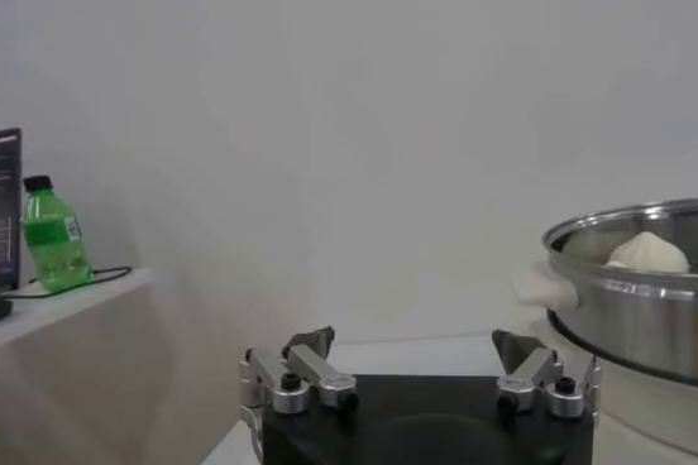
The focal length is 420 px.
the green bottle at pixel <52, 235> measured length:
7 in
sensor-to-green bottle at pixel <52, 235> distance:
23 in
